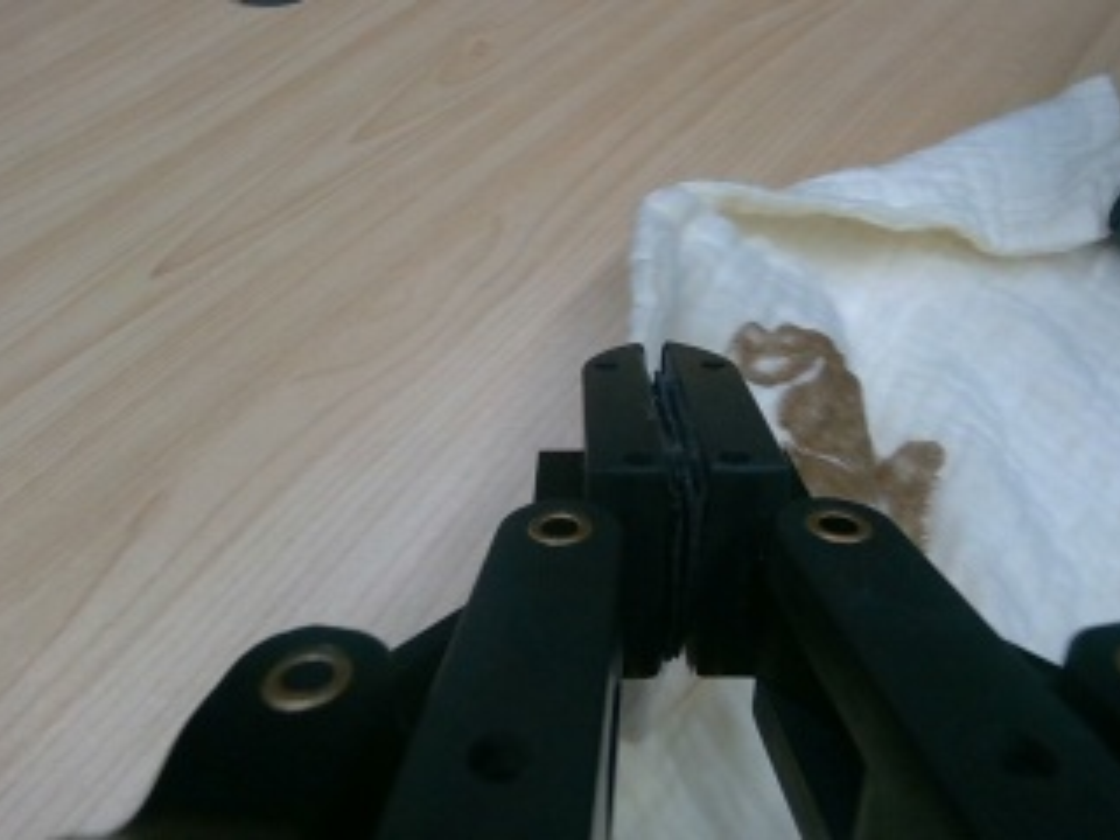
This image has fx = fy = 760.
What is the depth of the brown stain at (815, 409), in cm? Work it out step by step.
Actual size ≈ 6.3 cm
Edges: (737, 333), (925, 516)
Size in pixels = √((925 - 737)² + (516 - 333)²) = 262 px
Distance from the camera = focal length · actual size / size in pixels = 760 · 6.3 / 262 = 18.3 cm
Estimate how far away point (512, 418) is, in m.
0.20
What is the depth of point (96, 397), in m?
0.20
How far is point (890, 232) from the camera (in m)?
0.21
